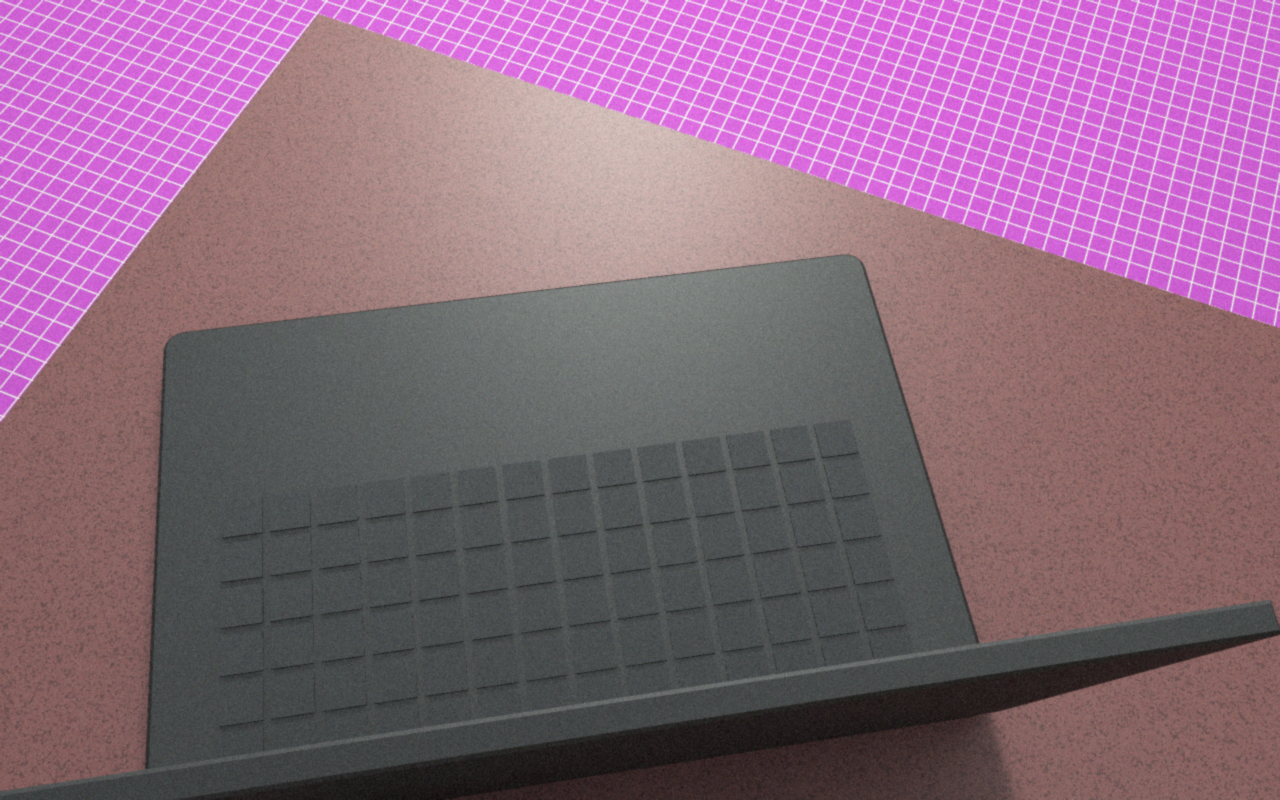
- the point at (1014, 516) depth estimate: 503 mm.
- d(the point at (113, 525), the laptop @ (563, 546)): 188 mm.
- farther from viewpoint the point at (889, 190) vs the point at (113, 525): The point at (889, 190).
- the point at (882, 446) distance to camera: 504 mm.
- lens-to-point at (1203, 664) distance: 473 mm.
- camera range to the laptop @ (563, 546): 478 mm.
